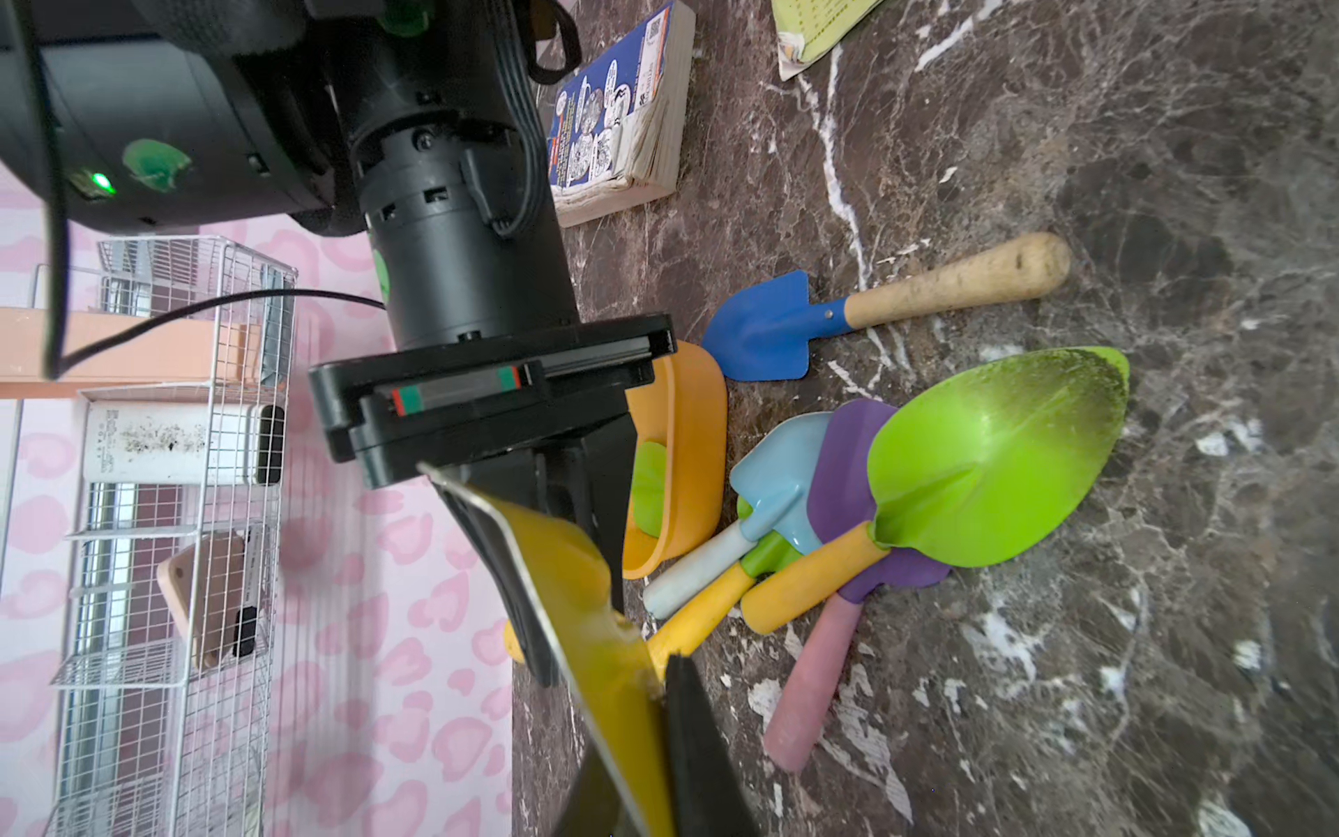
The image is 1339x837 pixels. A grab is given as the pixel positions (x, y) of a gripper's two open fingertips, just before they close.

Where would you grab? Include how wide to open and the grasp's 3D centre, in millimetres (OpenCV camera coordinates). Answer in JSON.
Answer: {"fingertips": [[867, 278], [868, 349]], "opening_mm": 36, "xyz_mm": [114, -52, 252]}

